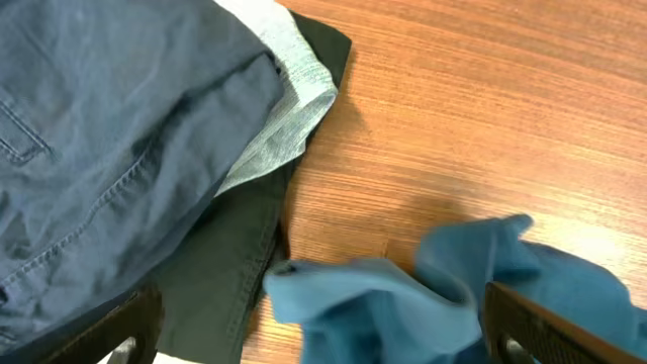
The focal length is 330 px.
Question: So to get the black garment at (207, 279) to the blue garment at (143, 90), are we moving it closer to the camera or farther from the camera?
Answer: closer

Question: The gripper should line up with the blue garment at (143, 90). Does that mean moving down or up in the image?
Answer: up

Question: Quick one: is the gripper right or left of the black garment at (207, 279) in the frame?
Answer: right

